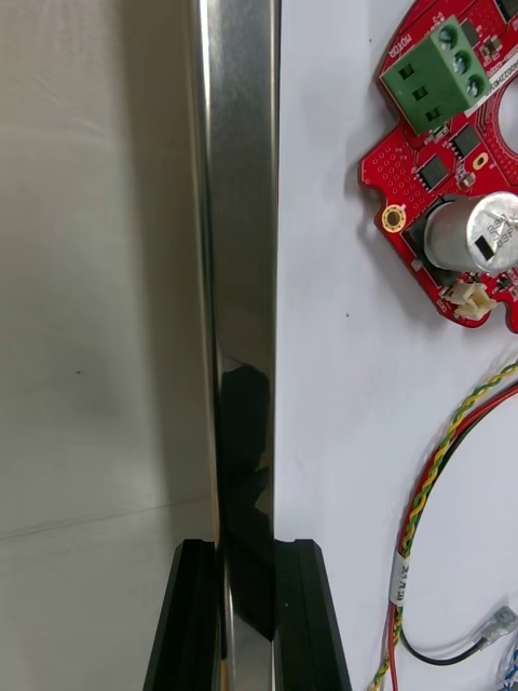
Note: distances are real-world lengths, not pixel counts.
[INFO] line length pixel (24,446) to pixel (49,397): 1.4 cm.
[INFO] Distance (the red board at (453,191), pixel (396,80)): 3.4 cm.
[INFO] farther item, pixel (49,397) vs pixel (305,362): Pixel (305,362).
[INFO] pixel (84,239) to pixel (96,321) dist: 1.8 cm.
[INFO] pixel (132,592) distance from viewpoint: 12.7 cm.
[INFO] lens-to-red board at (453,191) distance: 11.8 cm.
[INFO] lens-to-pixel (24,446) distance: 10.2 cm.
